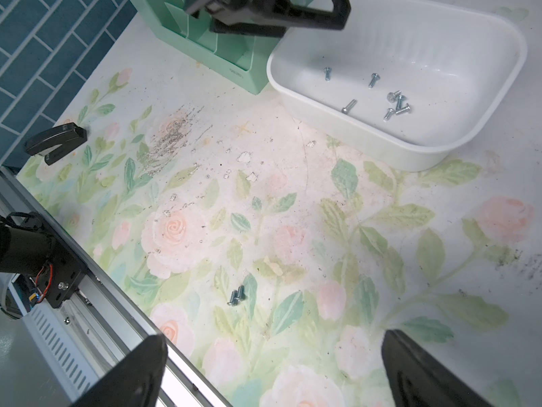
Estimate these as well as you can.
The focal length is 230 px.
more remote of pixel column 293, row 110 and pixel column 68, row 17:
pixel column 68, row 17
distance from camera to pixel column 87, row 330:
326 millimetres
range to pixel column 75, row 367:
315 millimetres
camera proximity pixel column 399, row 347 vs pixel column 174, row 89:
pixel column 399, row 347
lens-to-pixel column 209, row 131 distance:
389 millimetres
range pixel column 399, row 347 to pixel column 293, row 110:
289 millimetres
